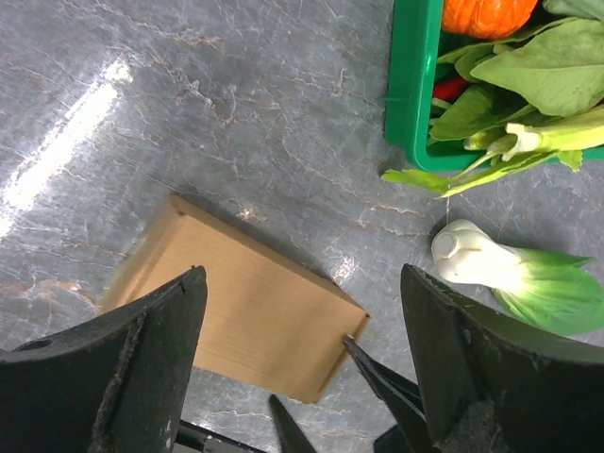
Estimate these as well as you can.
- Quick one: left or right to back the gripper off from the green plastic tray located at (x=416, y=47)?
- Left.
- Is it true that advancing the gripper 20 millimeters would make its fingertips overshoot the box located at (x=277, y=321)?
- No.
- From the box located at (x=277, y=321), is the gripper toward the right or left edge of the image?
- Right.
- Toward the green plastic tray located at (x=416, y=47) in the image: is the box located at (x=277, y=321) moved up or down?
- Up.
